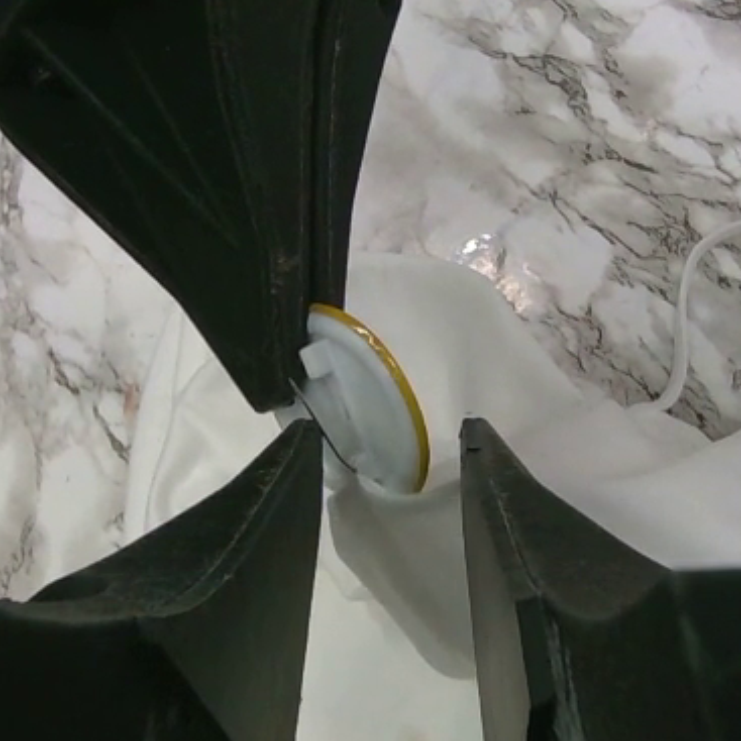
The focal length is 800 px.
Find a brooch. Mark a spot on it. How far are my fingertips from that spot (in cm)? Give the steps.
Where the fingertips would meet: pixel (389, 438), depth ≈ 14.9 cm
Brooch: pixel (370, 400), depth ≈ 13.9 cm
Forward = object depth − fingertip depth = 13.9 − 14.9 = -1.0 cm
Right of the fingertips ≈ -0.3 cm
Down from the fingertips ≈ -0.8 cm
Distance = √(forward² + right² + down²) = √((-1.0)² + (-0.3)² + (-0.8)²) = 1.3 cm
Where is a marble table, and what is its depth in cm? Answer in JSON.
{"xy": [679, 9], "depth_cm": 30.0}
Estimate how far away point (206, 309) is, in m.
0.15
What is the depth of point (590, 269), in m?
0.27
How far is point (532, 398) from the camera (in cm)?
25.6
